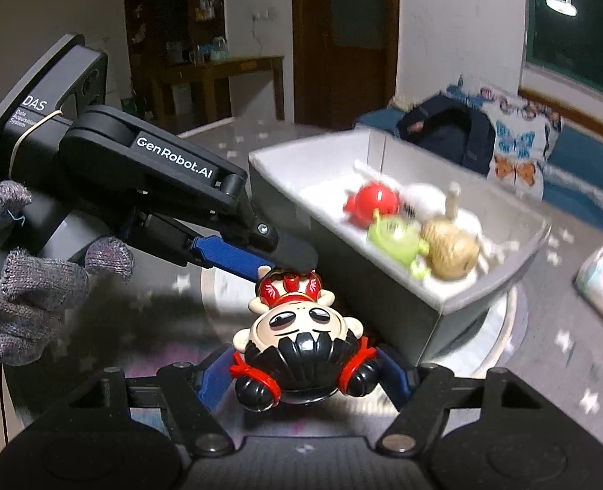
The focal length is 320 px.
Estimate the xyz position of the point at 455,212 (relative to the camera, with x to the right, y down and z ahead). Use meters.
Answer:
(0.156, -0.036, 0.297)

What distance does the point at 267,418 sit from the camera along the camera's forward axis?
0.185m

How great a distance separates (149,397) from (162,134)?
99mm

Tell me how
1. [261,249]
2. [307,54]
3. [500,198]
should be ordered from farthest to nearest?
[307,54], [500,198], [261,249]

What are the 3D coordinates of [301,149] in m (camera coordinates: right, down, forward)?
(0.000, -0.122, 0.394)

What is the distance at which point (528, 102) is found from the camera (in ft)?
3.967

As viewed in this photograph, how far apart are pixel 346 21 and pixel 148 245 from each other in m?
2.532

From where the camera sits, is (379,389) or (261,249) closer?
(261,249)

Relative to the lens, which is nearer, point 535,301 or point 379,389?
point 379,389

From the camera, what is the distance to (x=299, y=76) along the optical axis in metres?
2.291

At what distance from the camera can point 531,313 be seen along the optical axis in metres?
0.244

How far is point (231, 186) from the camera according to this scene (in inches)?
5.13

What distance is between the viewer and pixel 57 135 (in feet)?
0.366

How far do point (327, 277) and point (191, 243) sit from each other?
0.128m

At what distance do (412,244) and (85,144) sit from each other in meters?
0.246

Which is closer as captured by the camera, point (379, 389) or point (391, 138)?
point (379, 389)

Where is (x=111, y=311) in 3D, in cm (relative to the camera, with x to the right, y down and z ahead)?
(-18.2, 6.0, 26.0)

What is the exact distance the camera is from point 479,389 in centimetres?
7.7

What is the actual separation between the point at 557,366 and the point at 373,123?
123.7 centimetres

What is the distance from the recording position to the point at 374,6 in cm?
178.5

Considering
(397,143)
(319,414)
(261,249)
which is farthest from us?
(397,143)

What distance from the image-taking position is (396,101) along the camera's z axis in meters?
1.454

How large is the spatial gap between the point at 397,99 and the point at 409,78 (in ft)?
1.701
